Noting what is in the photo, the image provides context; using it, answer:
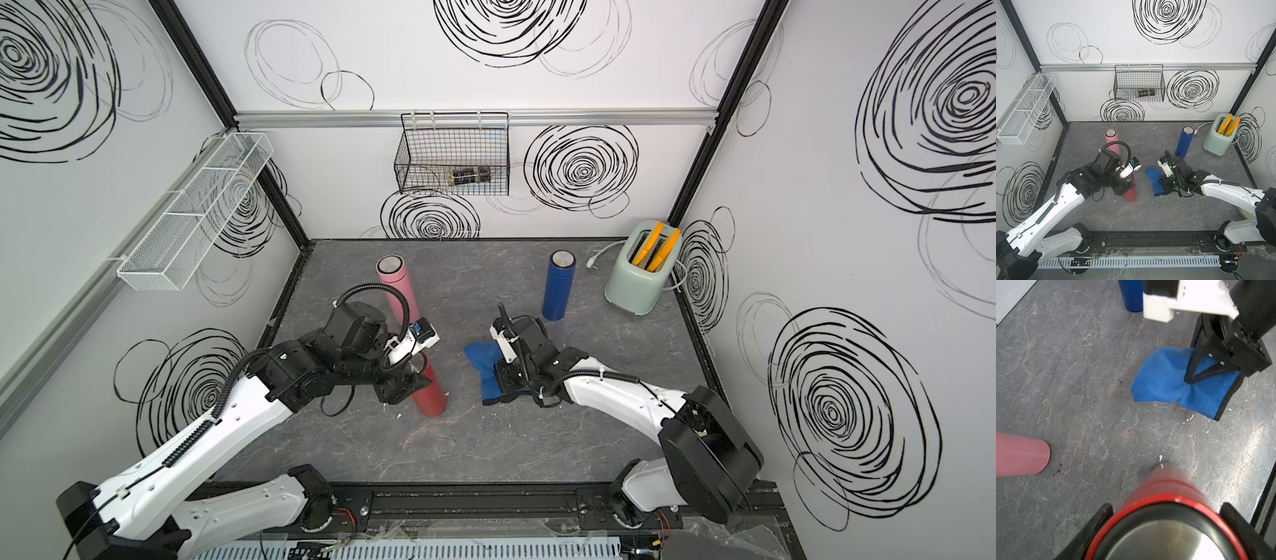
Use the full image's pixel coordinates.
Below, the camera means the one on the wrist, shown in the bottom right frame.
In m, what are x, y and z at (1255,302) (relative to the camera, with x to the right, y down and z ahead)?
(0.107, -0.099, 0.122)

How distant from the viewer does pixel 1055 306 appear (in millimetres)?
451

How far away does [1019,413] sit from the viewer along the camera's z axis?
0.40m

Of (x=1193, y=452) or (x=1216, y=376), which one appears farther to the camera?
(x=1193, y=452)

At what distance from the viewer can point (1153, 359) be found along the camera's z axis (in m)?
0.22

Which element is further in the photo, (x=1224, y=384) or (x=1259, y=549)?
(x=1224, y=384)

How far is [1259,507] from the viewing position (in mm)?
241

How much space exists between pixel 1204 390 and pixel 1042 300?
0.49m

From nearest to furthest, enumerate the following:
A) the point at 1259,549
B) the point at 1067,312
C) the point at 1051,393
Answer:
the point at 1259,549 < the point at 1051,393 < the point at 1067,312

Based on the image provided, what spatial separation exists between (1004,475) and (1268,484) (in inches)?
17.64

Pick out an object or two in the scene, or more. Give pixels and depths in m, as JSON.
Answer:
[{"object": "blue cloth", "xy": [1161, 382], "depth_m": 0.211}]

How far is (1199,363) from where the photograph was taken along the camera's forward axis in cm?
19.1

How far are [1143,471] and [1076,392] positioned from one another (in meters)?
0.22

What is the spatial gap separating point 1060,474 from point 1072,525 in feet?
0.30

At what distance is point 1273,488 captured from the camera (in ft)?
0.79

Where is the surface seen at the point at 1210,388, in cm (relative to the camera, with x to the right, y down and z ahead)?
(11.1, -4.4, 21.6)

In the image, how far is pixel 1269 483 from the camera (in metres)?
0.24

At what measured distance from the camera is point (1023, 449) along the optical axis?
30.0 cm
